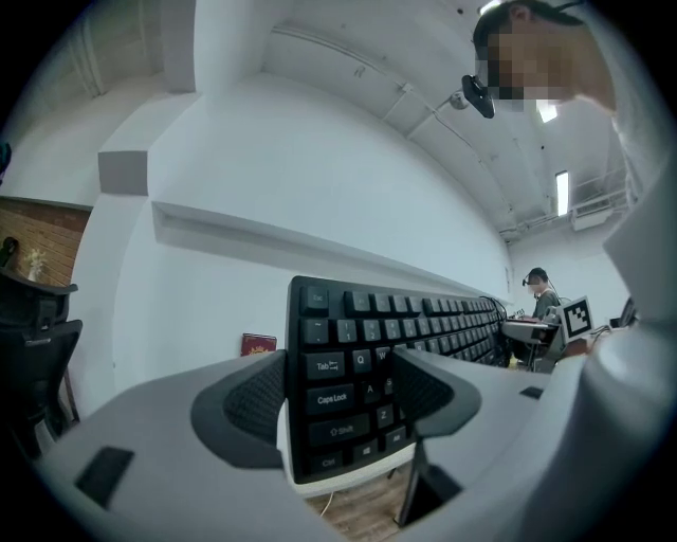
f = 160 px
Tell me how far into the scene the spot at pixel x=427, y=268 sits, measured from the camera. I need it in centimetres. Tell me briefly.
103.5 cm, roughly.
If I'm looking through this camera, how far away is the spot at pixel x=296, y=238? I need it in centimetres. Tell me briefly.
Around 75.2 cm.
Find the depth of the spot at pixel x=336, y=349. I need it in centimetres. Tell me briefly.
Maybe 10.3 cm.
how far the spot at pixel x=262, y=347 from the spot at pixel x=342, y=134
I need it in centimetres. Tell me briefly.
Straight line: 139.9 cm.
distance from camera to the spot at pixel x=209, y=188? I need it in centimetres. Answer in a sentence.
It's about 53.6 cm away.
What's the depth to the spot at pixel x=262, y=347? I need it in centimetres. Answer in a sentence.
Its depth is about 63.1 cm.
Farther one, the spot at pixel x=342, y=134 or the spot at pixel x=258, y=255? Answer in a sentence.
The spot at pixel x=342, y=134 is farther.
